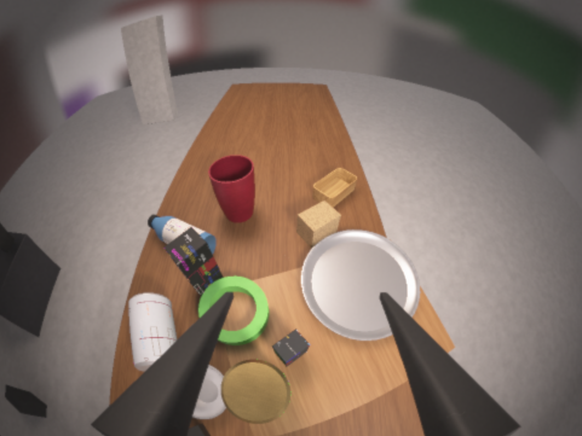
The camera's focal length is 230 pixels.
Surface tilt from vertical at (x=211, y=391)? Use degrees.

89 degrees.

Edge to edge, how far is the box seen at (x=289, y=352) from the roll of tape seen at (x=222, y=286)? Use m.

0.036m.

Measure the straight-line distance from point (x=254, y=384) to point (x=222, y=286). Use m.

0.188m.

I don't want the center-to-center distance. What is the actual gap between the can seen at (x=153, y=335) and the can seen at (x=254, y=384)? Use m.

0.085m.

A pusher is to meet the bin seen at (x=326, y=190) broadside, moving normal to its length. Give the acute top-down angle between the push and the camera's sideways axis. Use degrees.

44 degrees.

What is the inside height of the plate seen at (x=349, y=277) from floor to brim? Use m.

0.014m.

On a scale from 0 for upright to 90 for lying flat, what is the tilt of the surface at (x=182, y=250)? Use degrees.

90 degrees.

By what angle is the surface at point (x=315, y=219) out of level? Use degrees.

0 degrees.

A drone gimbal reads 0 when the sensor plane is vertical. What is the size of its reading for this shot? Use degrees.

49 degrees.

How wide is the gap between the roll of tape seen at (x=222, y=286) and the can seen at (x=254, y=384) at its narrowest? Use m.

0.042m.

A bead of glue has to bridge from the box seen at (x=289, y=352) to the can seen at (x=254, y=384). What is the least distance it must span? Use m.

0.012m.

